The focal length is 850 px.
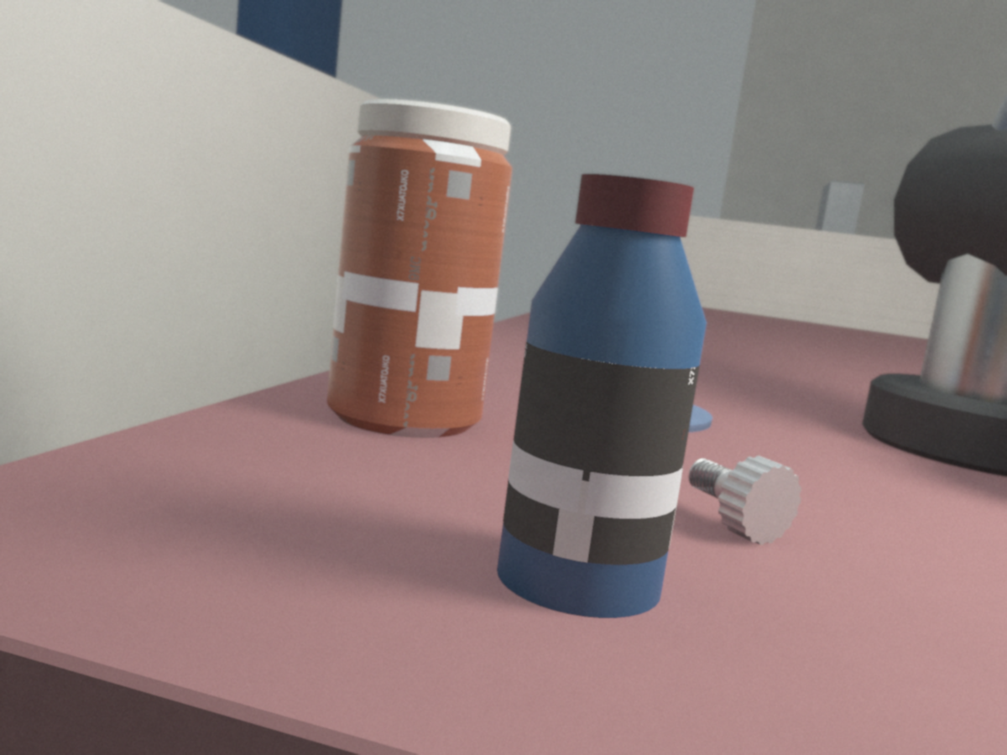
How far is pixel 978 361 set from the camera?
47.0 centimetres

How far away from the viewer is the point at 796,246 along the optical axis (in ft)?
4.692

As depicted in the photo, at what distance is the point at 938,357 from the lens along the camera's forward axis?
491mm

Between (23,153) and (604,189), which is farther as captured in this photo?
(23,153)

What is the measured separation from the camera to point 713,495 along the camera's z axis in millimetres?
312

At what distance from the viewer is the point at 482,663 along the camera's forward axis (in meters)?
0.193

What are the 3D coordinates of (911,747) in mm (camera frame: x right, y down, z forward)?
(87, 78, 180)

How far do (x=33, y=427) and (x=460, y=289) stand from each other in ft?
1.441

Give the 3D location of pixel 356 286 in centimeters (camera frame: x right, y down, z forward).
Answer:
(-6.4, -4.0, 36.9)

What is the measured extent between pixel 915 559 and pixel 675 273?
160mm

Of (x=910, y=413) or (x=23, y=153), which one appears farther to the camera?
(x=23, y=153)

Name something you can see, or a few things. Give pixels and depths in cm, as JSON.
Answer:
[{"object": "bolt", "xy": [751, 496], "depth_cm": 28.7}]

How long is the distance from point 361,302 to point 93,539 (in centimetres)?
16.4

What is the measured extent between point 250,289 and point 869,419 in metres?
0.636

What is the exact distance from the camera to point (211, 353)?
85.1 cm

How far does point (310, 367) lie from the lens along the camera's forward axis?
41.83 inches

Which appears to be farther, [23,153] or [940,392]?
[23,153]

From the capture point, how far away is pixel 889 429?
0.487 metres
